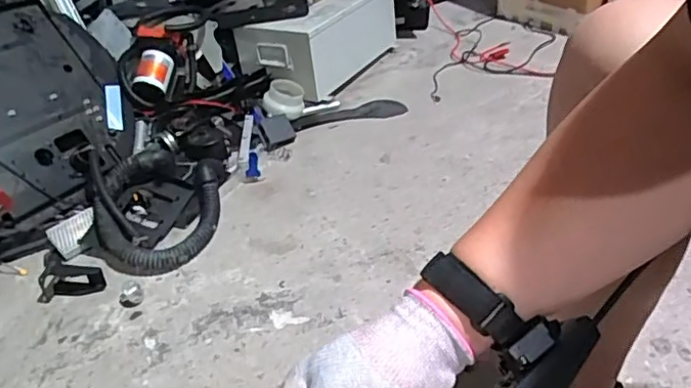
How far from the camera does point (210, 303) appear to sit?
3.295 ft

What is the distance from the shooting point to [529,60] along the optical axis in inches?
63.05

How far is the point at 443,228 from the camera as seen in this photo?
1.13m

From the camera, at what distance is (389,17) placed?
1642 millimetres

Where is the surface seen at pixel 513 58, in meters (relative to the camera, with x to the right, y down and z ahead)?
(0.453, -0.364, 1.636)

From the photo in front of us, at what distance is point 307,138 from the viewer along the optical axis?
4.568 feet

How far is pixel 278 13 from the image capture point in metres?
1.45

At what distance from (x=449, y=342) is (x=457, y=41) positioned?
1.47 m

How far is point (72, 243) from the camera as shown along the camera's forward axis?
111.6cm

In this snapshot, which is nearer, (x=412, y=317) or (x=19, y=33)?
(x=412, y=317)

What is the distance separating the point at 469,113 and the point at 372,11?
1.249ft

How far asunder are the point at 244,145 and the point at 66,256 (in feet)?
1.39

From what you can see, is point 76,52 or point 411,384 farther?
point 76,52

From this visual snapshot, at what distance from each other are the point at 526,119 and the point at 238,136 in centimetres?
66.3

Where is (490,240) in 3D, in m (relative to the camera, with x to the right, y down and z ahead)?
(0.092, 0.029, 0.384)

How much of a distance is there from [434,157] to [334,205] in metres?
0.26

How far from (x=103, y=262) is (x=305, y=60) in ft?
2.13

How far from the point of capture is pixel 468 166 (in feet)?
4.17

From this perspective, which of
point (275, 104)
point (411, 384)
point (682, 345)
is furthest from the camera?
point (275, 104)

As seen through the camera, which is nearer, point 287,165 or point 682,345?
point 682,345

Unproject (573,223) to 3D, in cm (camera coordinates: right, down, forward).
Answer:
(13.9, 1.8, 36.8)

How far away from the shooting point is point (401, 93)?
1.53 meters

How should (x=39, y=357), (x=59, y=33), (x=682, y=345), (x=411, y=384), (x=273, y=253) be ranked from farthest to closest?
(x=59, y=33) → (x=273, y=253) → (x=39, y=357) → (x=682, y=345) → (x=411, y=384)
